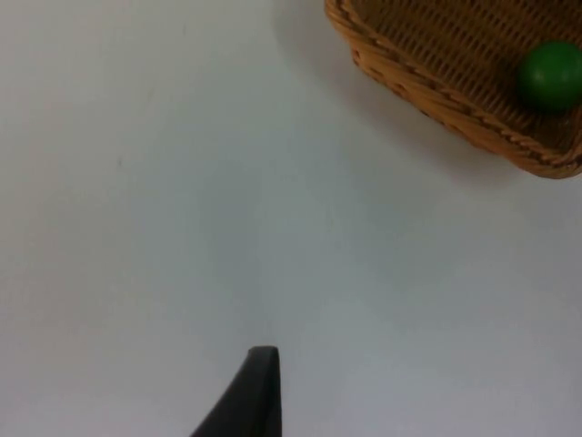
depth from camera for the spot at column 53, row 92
14.6 inches
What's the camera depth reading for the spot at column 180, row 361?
13.2 inches
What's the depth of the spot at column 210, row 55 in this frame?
15.2 inches
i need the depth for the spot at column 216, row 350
13.3 inches
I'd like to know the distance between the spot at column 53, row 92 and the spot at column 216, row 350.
7.9 inches
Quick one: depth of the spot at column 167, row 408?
12.9 inches
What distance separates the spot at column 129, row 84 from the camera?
14.8 inches
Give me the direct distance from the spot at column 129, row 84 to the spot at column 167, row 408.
8.3 inches
